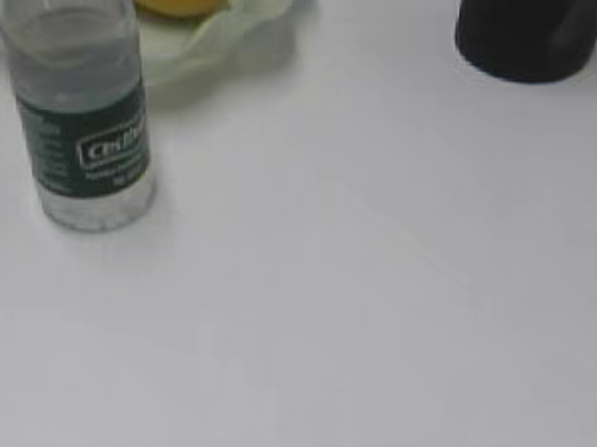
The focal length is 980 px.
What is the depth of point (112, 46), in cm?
41.2
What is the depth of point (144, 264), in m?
0.47
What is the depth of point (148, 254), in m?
0.48
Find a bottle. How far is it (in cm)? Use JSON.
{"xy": [66, 16], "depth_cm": 39.9}
